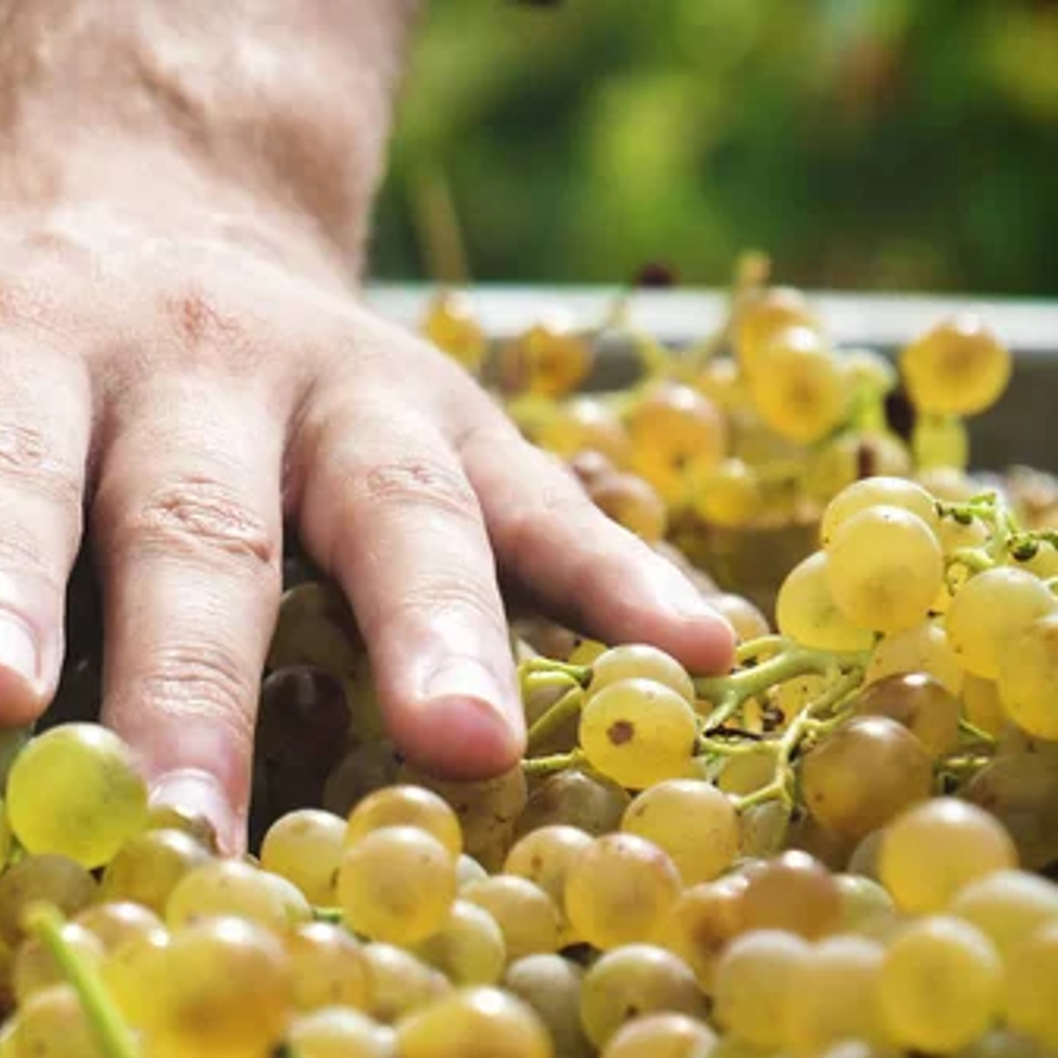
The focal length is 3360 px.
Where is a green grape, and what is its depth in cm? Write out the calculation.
Position in the image: (940, 852)
Edge pixels: (880, 877), (1003, 827)
Size in pixels = sqrt((1003 - 880)^2 + (877 - 827)^2) = 133 px
True size ≈ 1.4 cm
Depth = focal length * true size / size in pixels = 3360 * 1.4 / 133 = 35.4 cm
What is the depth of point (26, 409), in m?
0.50
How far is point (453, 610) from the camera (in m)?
0.46
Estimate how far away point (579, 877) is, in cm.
39.1
